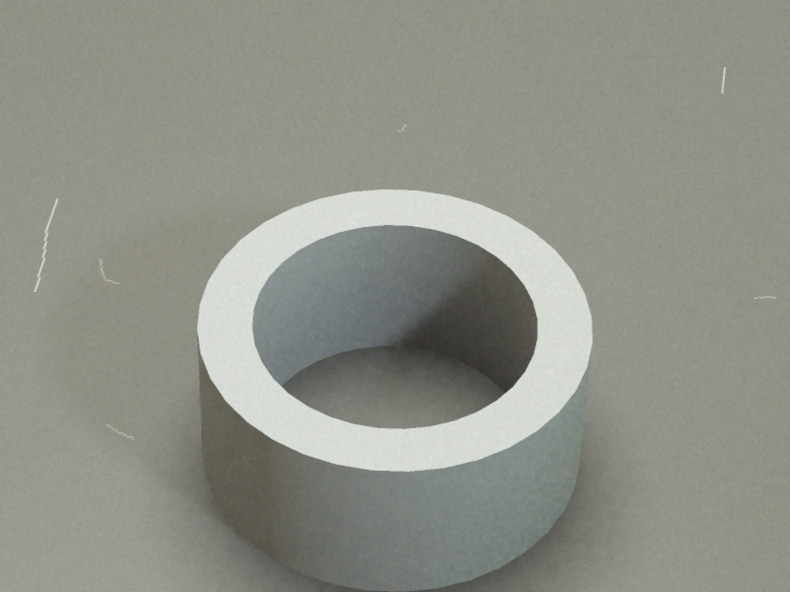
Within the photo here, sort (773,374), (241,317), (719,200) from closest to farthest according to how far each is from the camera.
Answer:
1. (241,317)
2. (773,374)
3. (719,200)

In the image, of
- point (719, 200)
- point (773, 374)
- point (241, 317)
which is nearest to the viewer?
point (241, 317)

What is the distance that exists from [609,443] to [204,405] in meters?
0.116

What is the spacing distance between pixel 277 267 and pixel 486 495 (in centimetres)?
8.9

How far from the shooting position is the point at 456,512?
0.706 meters

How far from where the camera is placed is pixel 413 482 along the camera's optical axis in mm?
694

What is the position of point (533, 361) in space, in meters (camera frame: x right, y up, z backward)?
(0.036, -0.017, -0.718)

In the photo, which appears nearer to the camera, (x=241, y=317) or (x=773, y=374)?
(x=241, y=317)

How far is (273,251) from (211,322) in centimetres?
3.2

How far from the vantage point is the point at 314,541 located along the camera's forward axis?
0.716 meters

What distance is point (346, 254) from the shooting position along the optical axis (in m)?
0.759

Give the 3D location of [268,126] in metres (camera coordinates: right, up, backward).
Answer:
(-0.040, 0.053, -0.854)

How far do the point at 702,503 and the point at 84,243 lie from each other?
20.2 centimetres

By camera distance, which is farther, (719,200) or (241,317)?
(719,200)

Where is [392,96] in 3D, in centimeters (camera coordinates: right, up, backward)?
(-0.1, 6.3, -86.6)

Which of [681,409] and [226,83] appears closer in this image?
[681,409]

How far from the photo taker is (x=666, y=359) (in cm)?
78.7

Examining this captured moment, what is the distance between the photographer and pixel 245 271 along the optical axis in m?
0.740

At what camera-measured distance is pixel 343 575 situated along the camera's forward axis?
72.2cm

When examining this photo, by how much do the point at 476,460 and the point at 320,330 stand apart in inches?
3.82

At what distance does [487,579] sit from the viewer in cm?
72.8

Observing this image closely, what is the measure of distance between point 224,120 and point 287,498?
0.601 ft

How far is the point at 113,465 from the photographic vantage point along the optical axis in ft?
2.472
